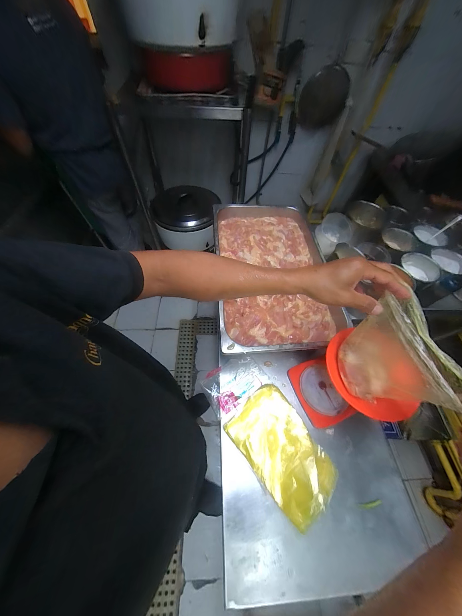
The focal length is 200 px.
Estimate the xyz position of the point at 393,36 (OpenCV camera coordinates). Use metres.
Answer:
(0.731, -1.219, 0.880)

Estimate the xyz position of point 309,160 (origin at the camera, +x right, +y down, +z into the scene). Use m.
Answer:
(0.525, -0.989, 1.321)

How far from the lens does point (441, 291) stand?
570 millimetres

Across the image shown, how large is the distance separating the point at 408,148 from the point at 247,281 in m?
1.79

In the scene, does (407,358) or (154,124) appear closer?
(407,358)

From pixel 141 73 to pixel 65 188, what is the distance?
0.63 m

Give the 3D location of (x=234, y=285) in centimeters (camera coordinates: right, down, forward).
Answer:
(0.6, -3.5, 30.9)

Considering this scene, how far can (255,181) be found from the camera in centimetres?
150.4

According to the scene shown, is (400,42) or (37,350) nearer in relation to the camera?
(37,350)

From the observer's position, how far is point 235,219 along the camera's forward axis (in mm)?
702

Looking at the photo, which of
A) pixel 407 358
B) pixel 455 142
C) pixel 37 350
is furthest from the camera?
pixel 455 142

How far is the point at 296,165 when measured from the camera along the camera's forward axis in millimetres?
1358

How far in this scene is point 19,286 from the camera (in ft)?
0.57

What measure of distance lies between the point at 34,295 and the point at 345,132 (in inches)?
64.85

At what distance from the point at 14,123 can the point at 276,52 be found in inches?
45.50

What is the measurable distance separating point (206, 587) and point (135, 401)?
48.92 inches

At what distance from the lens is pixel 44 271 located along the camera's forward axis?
0.20m

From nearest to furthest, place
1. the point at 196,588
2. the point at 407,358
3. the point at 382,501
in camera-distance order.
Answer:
the point at 407,358
the point at 382,501
the point at 196,588

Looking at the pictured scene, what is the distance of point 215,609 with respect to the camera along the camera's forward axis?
830mm

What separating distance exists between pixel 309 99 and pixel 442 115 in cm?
78.0

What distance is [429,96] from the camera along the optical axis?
106.4cm

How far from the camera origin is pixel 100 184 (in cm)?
94.1

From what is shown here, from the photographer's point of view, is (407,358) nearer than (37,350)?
No
